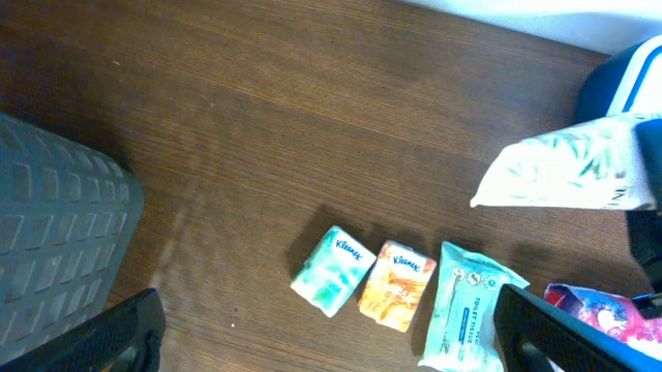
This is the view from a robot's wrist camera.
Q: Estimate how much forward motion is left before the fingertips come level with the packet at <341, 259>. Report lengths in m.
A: around 0.192 meters
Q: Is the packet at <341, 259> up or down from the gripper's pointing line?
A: down
